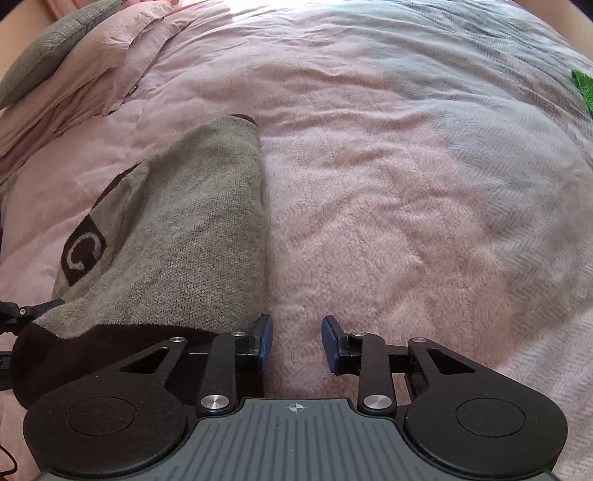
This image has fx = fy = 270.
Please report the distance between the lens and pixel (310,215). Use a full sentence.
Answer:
From the lens, pixel (310,215) is about 20.9 cm away.
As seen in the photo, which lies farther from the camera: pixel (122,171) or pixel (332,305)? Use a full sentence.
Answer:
Ranking pixel (122,171) and pixel (332,305) by depth, the farther comes out as pixel (122,171).
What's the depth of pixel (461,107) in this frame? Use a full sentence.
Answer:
Measured from the camera, pixel (461,107) is 22.8 cm away.
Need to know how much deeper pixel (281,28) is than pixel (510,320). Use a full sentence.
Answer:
Along the optical axis, pixel (281,28) is offset behind pixel (510,320) by 27.0 cm.
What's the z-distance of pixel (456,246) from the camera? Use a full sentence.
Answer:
From where the picture was taken, pixel (456,246) is about 17.0 cm away.
